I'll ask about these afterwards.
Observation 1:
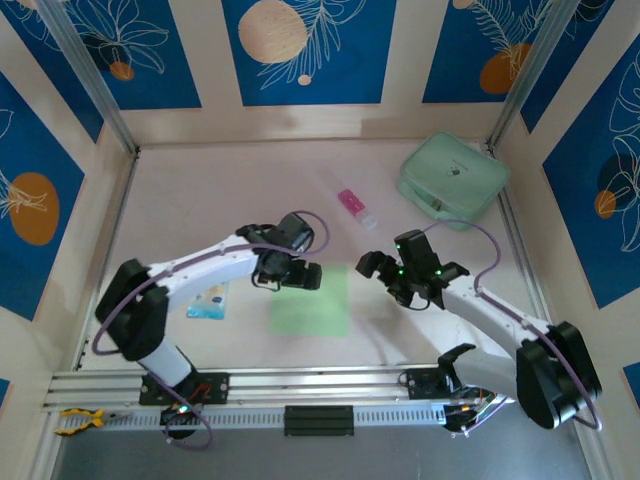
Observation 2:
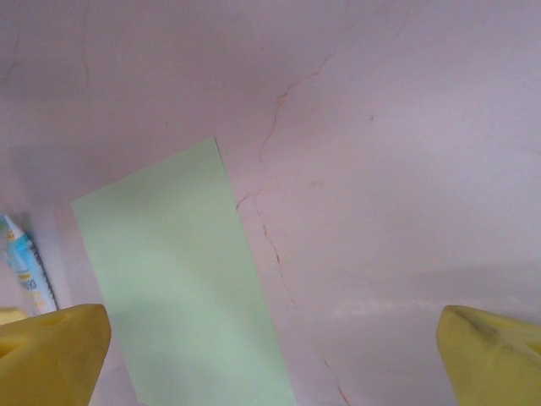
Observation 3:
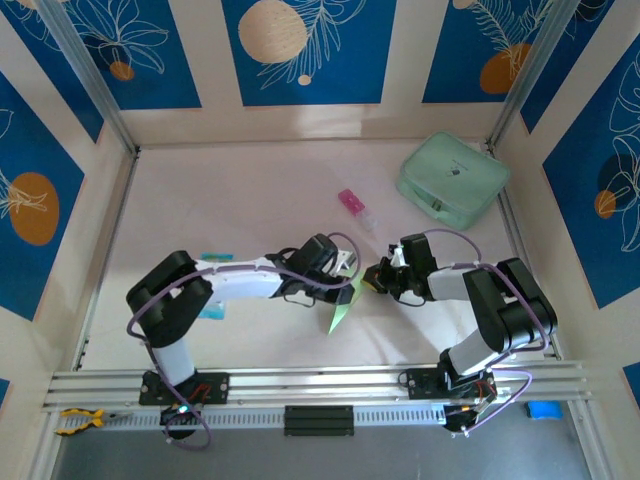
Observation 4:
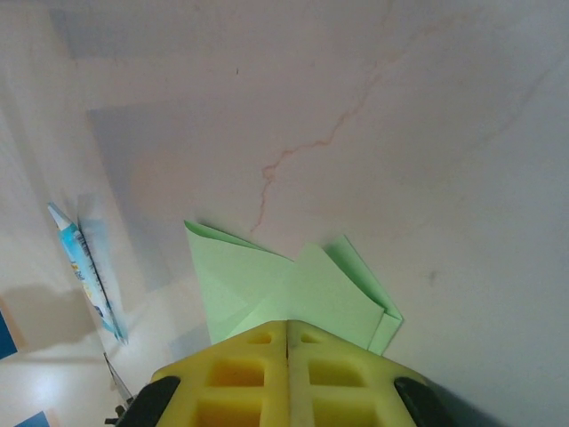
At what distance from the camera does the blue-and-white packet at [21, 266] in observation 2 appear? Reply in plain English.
Roughly 0.362 metres from the viewpoint.
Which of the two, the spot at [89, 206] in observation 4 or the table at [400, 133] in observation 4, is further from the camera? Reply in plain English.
Farther: the spot at [89, 206] in observation 4
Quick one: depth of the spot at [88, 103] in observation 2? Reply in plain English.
Estimated at 0.237 metres.
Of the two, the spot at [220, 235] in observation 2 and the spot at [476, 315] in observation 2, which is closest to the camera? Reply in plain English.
Closer: the spot at [476, 315] in observation 2
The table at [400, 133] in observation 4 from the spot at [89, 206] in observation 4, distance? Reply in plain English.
Roughly 0.300 metres in a straight line.
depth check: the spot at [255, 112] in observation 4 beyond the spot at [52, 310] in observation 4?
no
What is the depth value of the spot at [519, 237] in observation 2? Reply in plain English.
That's 0.105 metres.
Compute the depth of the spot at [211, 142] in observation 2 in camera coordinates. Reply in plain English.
Looks like 0.174 metres.
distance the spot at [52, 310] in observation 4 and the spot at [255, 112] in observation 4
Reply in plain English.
I get 0.760 metres.
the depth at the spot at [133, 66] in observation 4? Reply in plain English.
0.123 metres.
